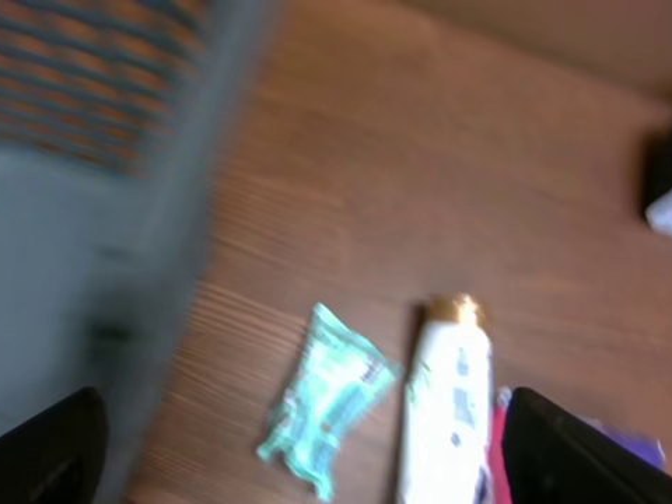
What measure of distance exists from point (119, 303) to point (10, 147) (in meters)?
0.17

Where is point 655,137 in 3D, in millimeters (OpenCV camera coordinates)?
(344, -123, 519)

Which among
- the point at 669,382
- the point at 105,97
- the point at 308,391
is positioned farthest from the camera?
the point at 669,382

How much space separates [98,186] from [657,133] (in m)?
0.57

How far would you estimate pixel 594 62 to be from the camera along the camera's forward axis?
0.53 meters

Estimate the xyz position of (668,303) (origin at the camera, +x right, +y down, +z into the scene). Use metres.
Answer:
(0.314, 0.048, 0.456)

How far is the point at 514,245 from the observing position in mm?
449

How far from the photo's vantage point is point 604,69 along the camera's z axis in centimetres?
53.0

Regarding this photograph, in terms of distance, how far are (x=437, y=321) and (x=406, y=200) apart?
12.7 cm

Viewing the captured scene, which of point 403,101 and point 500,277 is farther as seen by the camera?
point 403,101

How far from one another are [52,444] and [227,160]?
1.253 ft

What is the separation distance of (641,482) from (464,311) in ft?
1.01

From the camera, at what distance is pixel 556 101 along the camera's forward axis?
1.689ft

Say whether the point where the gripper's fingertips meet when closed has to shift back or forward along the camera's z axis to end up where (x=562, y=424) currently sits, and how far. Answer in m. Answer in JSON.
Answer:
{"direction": "back", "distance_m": 0.019}

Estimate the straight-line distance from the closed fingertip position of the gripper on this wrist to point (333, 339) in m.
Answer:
0.28

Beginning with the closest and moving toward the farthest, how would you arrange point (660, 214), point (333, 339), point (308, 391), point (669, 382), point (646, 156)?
point (308, 391), point (333, 339), point (669, 382), point (660, 214), point (646, 156)

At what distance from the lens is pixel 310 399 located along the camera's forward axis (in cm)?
34.5

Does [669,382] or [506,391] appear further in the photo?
[669,382]

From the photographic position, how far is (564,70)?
20.90 inches

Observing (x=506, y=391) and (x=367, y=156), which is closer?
(x=506, y=391)

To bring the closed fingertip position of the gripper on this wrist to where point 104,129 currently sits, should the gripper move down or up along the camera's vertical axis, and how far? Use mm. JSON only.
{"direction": "up", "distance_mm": 121}

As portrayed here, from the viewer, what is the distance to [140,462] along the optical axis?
1.106 ft

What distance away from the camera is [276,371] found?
14.78 inches

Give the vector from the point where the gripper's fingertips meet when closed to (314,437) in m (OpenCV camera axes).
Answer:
(-0.007, 0.103, 0.240)

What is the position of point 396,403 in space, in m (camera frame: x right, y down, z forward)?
(0.050, 0.126, 0.384)

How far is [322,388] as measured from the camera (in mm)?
350

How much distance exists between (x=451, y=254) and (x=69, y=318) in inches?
13.08
